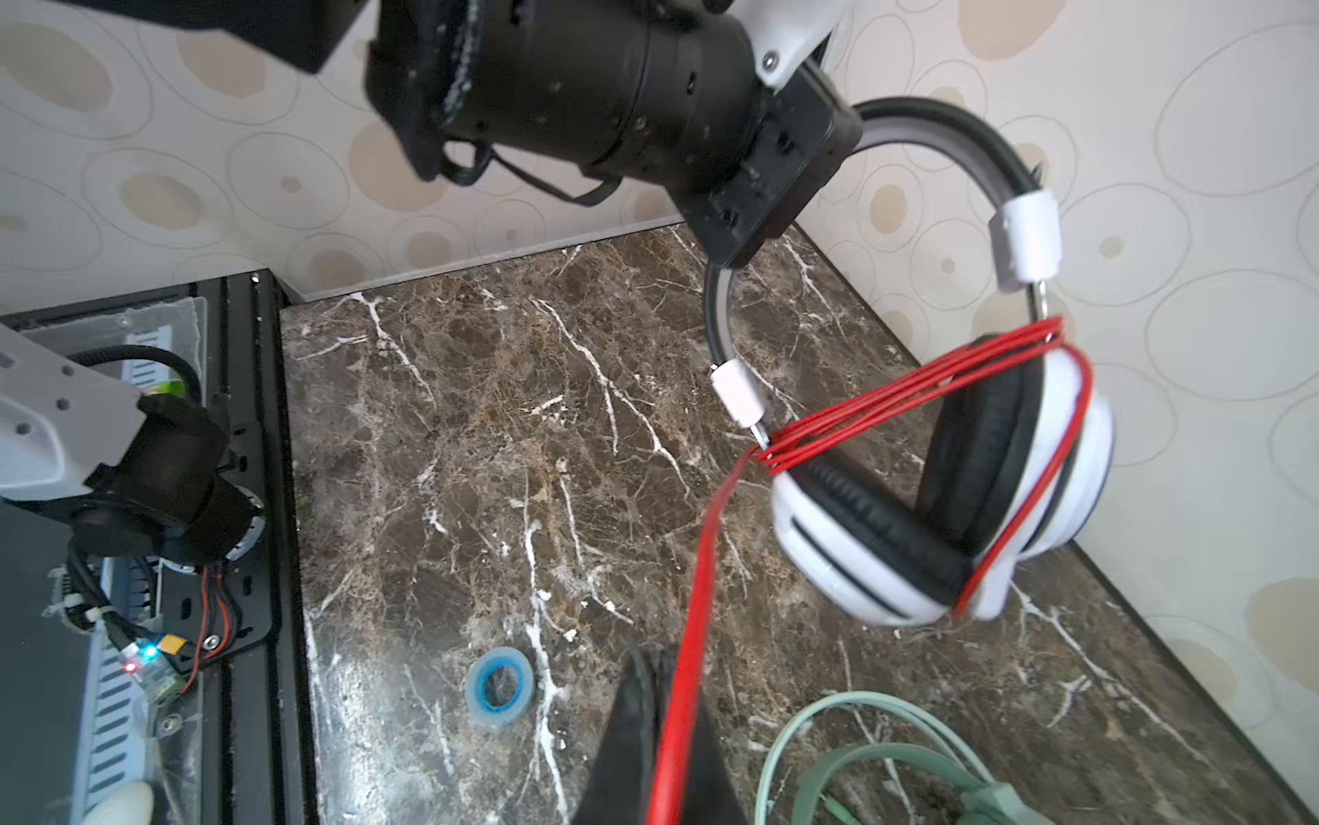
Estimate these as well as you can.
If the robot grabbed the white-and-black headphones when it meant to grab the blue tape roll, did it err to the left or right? Right
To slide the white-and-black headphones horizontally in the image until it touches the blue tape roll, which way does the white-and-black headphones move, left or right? Left
